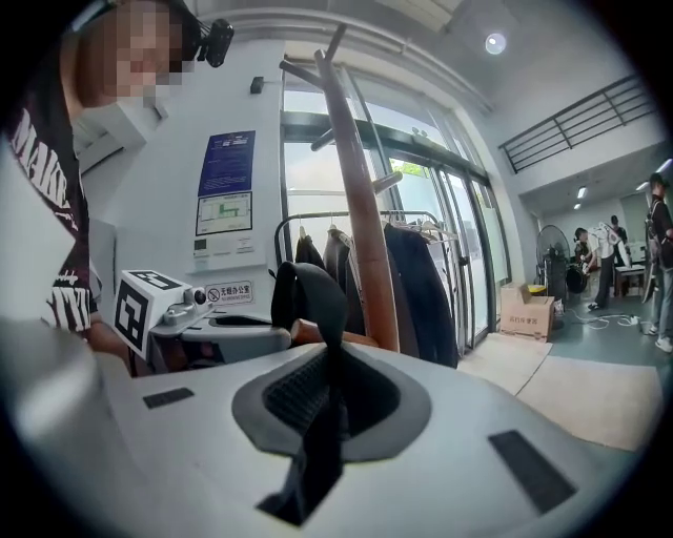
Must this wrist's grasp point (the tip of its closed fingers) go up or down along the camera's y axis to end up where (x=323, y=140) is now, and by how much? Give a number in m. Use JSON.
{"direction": "up", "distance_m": 0.264}

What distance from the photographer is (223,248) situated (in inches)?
25.61

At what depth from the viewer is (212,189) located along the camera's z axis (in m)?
0.647

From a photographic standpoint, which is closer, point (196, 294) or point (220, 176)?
point (196, 294)

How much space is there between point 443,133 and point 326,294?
342.0 cm

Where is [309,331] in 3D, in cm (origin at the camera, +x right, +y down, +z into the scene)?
(-2.1, 5.0, 11.6)

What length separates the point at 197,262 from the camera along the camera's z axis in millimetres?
611

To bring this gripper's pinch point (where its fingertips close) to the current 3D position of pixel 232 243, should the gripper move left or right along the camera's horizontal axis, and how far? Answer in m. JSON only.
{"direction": "left", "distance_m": 0.480}

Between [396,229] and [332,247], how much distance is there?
0.322 metres

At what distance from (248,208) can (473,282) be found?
7.911 ft

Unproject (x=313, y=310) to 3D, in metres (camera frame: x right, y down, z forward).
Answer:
(-0.015, 0.028, 0.099)

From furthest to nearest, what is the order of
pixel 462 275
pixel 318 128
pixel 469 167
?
pixel 469 167
pixel 462 275
pixel 318 128

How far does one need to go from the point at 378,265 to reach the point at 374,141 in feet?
5.722

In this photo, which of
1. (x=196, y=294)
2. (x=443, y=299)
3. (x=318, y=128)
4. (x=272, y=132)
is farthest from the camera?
(x=318, y=128)

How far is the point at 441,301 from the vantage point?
56.7cm

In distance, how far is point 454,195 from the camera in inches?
62.30

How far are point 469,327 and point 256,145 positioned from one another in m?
2.675

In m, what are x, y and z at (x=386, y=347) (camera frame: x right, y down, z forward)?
(0.049, 0.080, 0.143)

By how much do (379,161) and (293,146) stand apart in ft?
2.621

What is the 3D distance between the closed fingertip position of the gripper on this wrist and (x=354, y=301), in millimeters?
443

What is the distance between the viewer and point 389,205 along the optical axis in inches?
51.69

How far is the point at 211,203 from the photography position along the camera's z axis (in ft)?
2.111

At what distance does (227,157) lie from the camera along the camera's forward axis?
675mm

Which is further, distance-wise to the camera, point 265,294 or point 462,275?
point 462,275

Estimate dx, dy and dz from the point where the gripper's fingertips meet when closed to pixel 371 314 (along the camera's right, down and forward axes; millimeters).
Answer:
(42, -6, 44)

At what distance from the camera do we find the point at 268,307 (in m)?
0.703

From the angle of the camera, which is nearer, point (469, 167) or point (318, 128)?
point (318, 128)
